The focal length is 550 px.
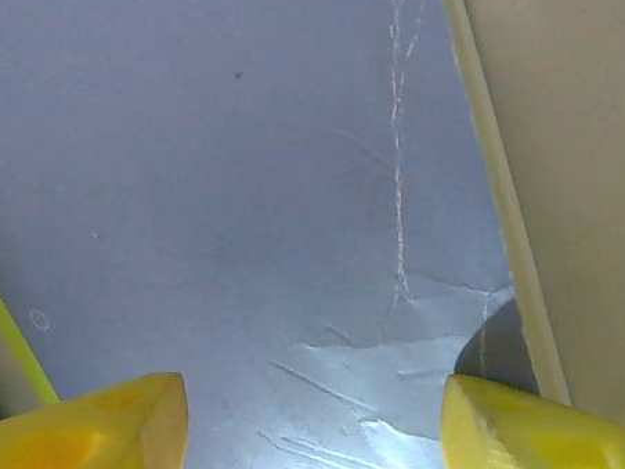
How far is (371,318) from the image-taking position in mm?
98

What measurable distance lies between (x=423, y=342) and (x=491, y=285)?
0.02m

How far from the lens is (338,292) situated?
0.10 metres

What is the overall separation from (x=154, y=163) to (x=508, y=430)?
0.248ft

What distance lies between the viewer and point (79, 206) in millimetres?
121

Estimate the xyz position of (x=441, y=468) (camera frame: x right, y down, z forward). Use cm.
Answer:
(2.5, 4.5, 10.8)

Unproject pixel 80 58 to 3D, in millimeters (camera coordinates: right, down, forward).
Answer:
(-44, -33, 100)

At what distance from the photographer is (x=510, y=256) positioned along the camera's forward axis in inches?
3.18

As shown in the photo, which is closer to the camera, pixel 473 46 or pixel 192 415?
pixel 473 46

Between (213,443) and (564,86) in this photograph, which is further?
(213,443)

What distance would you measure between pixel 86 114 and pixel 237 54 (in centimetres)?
4.0

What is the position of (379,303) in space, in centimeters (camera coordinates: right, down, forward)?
(1.2, 1.2, 9.5)

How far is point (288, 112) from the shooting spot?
8.6cm

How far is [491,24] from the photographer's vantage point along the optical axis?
6.9 cm

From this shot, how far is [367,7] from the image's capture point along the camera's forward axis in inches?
2.86

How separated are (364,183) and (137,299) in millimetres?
68

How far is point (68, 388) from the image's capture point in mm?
160

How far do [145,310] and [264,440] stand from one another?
0.04 m

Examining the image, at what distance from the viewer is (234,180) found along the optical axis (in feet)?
0.32

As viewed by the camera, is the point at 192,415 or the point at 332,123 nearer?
the point at 332,123
